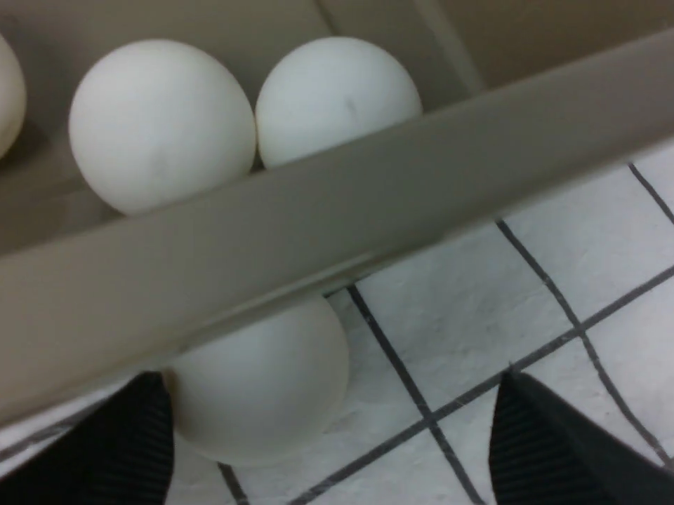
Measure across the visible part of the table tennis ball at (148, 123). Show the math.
Actual size ≈ 3.7 cm
Opposite edges: (72, 150), (242, 90)
Size in pixels = √((242 - 72)² + (150 - 90)²) = 180 px
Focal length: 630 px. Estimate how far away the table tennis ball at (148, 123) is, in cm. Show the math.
Distance from the camera = focal length · actual size / size in pixels = 630 · 3.7 / 180 = 12.9 cm
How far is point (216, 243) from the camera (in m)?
0.06
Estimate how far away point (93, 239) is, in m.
0.06
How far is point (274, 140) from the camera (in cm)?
13.4
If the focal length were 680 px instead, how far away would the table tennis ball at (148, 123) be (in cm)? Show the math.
Distance from the camera = focal length · actual size / size in pixels = 680 · 3.7 / 180 = 14.0 cm
